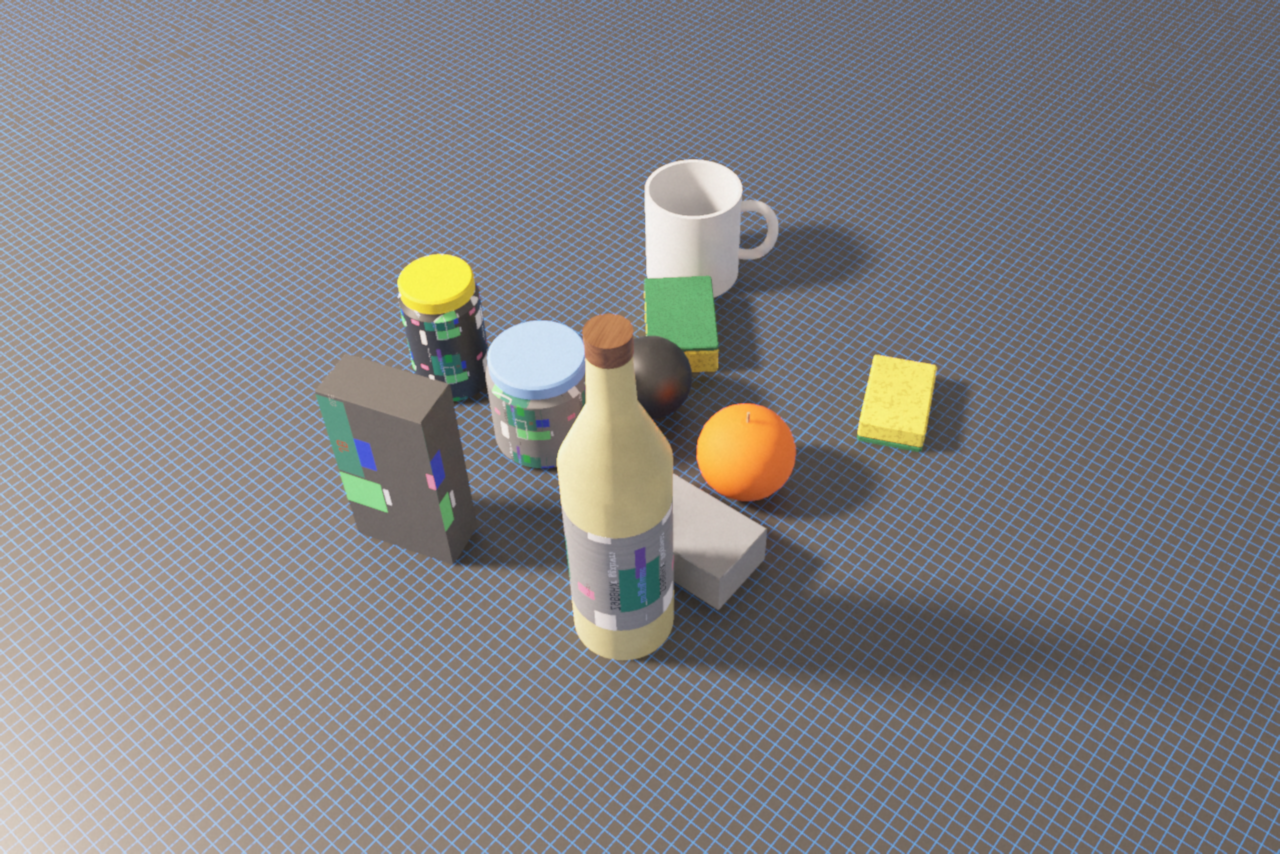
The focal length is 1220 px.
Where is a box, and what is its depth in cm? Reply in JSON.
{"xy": [399, 456], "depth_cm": 89.7}
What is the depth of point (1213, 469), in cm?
103.0
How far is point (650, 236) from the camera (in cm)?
116.2
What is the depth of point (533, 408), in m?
0.985
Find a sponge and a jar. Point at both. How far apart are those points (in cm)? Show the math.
Sponge: pixel (684, 317), depth ≈ 112.3 cm
Jar: pixel (445, 323), depth ≈ 102.7 cm
Gap in the image plane ≈ 20.4 cm
Depth gap = 112.3 - 102.7 = 9.6 cm
Straight-line distance = √(gap in the image plane² + depth gap²) = √(20.4² + 9.6²) = 22.5 cm
